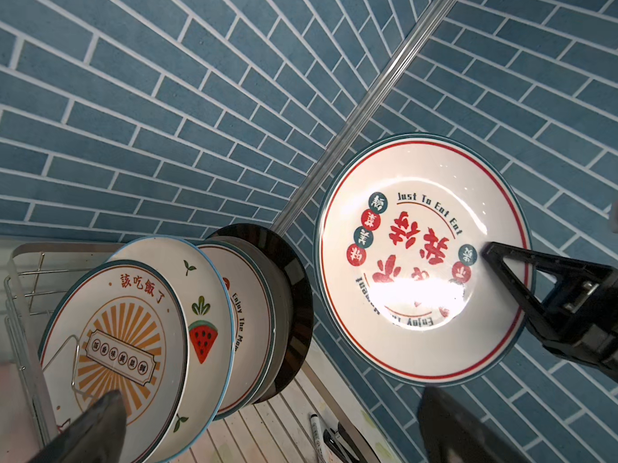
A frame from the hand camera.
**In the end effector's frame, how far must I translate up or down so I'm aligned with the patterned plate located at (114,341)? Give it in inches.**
It's 5.7 inches down.

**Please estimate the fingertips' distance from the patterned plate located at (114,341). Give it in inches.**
10.6 inches from the fingertips.

